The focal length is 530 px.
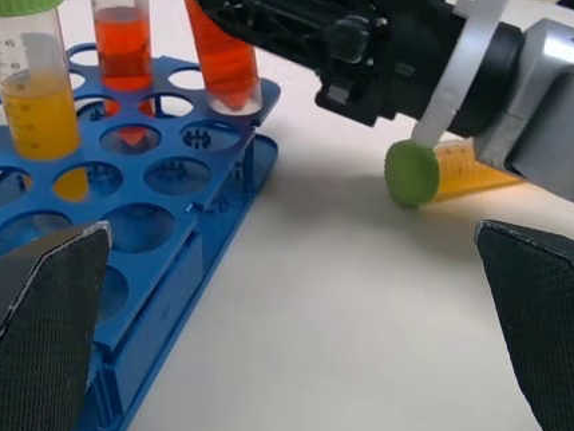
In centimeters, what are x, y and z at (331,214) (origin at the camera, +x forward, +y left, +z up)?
(27.2, -2.2, 0.1)

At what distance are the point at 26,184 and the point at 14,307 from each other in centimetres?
16.8

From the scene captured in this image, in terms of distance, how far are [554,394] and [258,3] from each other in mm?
174

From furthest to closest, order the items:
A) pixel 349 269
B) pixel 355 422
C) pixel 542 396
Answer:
pixel 349 269 → pixel 355 422 → pixel 542 396

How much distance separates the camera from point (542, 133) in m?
0.21

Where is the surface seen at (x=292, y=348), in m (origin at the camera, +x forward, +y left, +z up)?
(0.206, -0.002, -0.051)

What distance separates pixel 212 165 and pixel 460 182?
0.439 feet

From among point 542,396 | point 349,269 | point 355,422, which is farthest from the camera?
point 349,269

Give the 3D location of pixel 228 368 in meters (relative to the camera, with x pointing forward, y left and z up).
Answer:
(0.197, 0.022, -0.057)

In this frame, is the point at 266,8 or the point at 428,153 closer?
the point at 266,8

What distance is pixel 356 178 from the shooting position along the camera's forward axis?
29.8 cm

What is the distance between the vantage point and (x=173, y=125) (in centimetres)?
24.8

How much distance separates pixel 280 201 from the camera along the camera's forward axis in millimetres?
277

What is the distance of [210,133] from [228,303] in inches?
3.29

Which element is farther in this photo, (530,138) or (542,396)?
(530,138)

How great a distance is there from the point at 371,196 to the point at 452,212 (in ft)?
0.14

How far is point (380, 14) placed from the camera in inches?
8.13

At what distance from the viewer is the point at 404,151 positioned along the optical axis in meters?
0.27

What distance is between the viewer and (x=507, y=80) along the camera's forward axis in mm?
211

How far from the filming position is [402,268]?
0.24 meters

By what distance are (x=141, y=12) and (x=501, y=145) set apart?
0.582 feet

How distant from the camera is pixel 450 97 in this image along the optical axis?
208 mm

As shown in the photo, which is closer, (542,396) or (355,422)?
(542,396)
